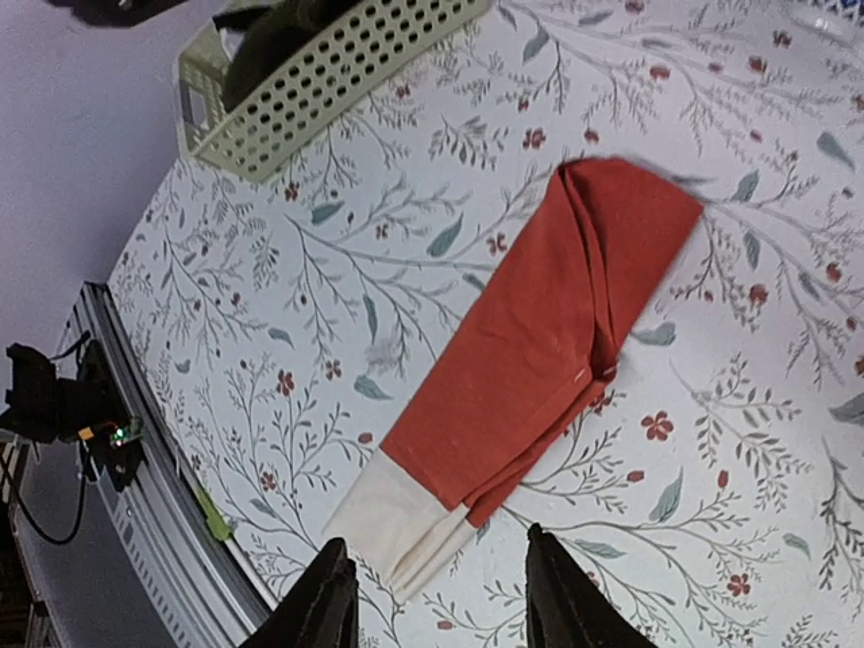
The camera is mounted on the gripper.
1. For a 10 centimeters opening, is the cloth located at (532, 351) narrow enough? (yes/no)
Yes.
